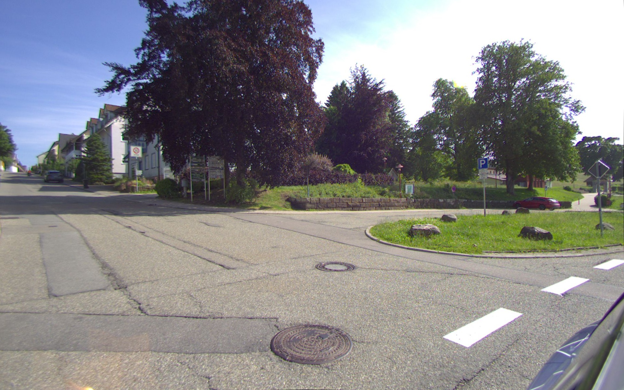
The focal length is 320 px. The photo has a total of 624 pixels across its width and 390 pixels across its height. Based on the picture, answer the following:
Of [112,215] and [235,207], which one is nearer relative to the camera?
[112,215]

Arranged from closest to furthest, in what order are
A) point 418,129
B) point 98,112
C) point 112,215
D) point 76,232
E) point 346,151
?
point 76,232, point 112,215, point 98,112, point 346,151, point 418,129

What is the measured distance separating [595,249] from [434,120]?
6715 centimetres

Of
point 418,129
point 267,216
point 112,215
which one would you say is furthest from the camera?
point 418,129

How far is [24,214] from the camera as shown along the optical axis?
12435 mm

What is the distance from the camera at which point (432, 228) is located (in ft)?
32.4

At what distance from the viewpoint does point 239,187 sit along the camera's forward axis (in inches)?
762

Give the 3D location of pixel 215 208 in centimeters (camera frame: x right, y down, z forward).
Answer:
(-499, 92, 1750)

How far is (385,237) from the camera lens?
979 centimetres

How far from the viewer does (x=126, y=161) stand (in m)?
38.8

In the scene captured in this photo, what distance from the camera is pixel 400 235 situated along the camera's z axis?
980cm

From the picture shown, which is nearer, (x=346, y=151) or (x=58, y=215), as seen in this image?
(x=58, y=215)

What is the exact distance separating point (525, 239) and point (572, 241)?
4.31 feet

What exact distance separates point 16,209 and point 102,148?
31.9m

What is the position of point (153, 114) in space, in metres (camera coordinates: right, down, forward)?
(-9.03, -4.34, 18.90)

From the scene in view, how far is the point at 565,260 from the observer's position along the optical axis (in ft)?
24.6

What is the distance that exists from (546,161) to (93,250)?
49664 millimetres

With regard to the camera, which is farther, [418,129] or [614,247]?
[418,129]

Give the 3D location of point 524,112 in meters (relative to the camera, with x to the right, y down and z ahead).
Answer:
(25.45, -8.86, 37.89)

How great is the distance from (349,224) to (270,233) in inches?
153

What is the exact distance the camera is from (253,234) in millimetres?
9859

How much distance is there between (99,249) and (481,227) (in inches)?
460

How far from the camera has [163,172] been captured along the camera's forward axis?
1079 inches
